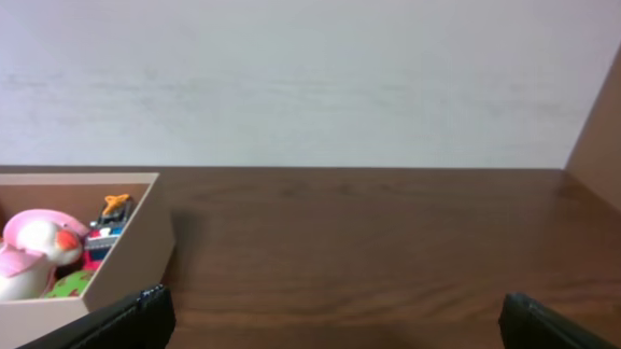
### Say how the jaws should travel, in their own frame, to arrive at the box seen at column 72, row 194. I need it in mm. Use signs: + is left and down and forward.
299, 97, 281

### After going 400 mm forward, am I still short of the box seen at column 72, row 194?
Nope.

